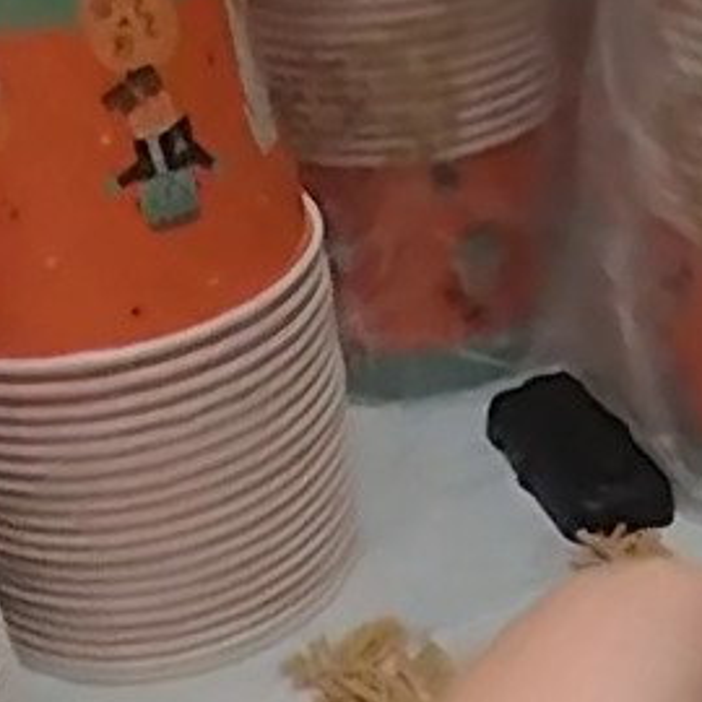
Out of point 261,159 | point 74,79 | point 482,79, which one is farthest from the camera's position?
point 482,79

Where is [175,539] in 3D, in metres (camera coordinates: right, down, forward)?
(-0.064, 0.070, 0.550)

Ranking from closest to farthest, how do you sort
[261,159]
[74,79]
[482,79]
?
[74,79] < [261,159] < [482,79]

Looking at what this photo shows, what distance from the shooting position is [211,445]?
0.532 m

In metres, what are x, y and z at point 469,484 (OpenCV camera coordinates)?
(0.054, 0.061, 0.670)

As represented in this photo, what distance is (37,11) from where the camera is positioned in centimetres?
46.2

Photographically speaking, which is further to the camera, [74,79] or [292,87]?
[292,87]

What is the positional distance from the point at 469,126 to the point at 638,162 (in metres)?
0.103

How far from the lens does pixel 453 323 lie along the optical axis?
692 millimetres

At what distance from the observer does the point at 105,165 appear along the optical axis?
0.482 meters

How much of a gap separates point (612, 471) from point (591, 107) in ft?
0.513

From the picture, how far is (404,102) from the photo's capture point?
2.066ft

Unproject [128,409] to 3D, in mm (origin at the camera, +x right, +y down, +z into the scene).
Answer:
(-75, 20, 515)

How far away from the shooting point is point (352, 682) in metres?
0.542

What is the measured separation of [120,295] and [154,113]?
0.198 ft

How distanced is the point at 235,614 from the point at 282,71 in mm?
223

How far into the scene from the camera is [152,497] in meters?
0.536

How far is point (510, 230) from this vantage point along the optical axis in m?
0.671

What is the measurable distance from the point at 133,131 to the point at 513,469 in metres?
0.260

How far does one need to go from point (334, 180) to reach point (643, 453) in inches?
7.03

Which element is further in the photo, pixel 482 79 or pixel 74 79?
pixel 482 79

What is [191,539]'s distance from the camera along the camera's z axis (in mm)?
552

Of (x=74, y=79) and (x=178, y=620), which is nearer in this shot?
(x=74, y=79)
